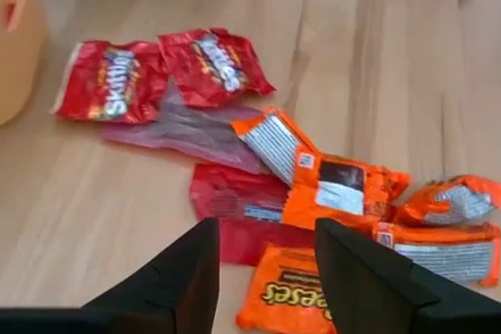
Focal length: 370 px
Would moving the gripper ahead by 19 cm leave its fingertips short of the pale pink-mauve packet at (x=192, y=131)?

no

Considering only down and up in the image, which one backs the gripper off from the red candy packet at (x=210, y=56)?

down

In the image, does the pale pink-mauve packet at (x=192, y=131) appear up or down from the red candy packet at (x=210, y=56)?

down

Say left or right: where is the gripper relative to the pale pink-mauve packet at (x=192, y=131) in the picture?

right

